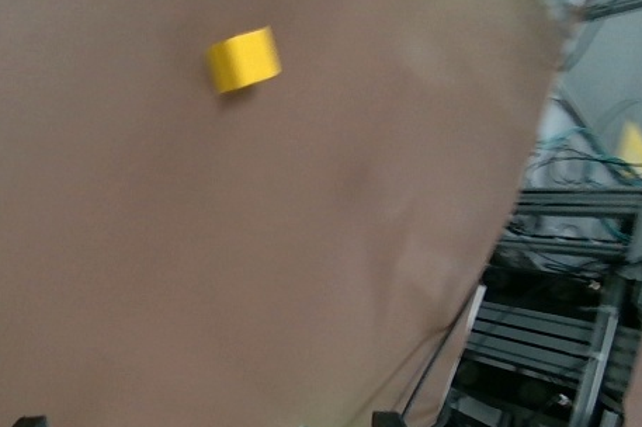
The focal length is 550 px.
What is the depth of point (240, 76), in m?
0.559
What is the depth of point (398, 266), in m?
0.766
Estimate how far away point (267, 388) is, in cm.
65.0
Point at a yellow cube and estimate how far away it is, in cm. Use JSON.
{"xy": [245, 61], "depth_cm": 56.0}
